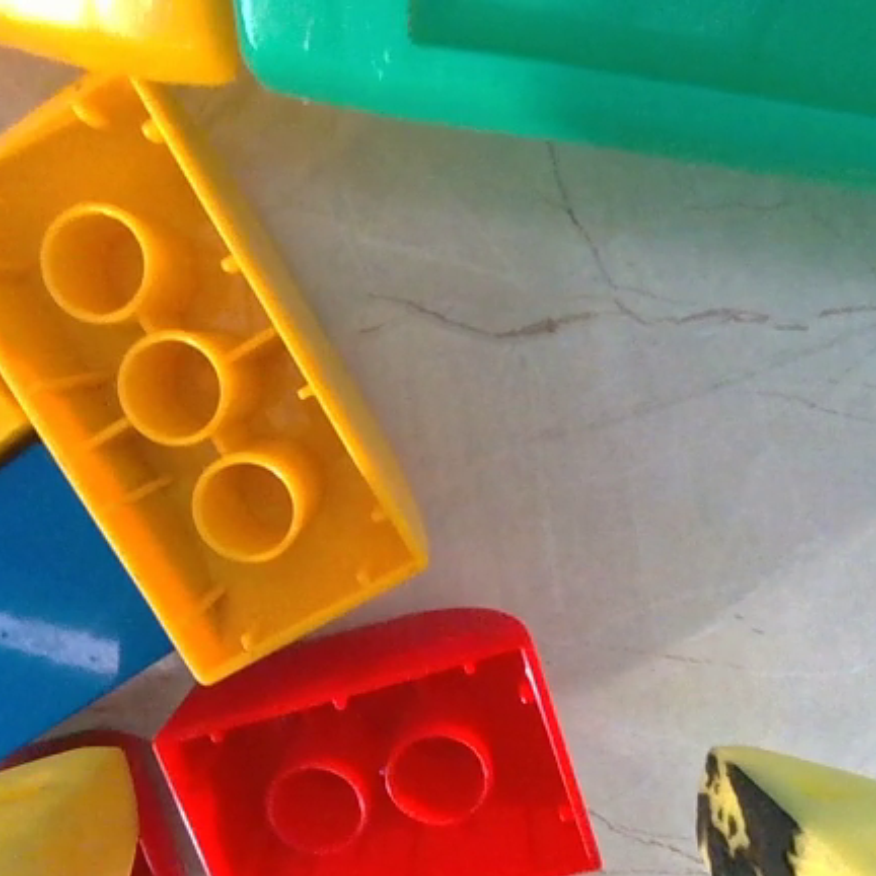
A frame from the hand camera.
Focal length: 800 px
**If the photo is trimmed a little at a time from the top, which of the glossy blue brick seen at column 3, row 609 or the long yellow-orange plastic brick seen at column 130, row 299 gets cut off first?
(A) the glossy blue brick
(B) the long yellow-orange plastic brick**
(B) the long yellow-orange plastic brick

**When adding a border on one side to centre the glossy blue brick seen at column 3, row 609, which side gets the border, right or left?
(A) right
(B) left**
(B) left

**To get the glossy blue brick seen at column 3, row 609 out of the picture by the shortest sideways route, do I slide it right or left?
(A) right
(B) left**
(B) left

**Suppose the image is a map with north at the bottom. Is the glossy blue brick seen at column 3, row 609 north of the long yellow-orange plastic brick seen at column 130, row 299?
(A) no
(B) yes**
(B) yes

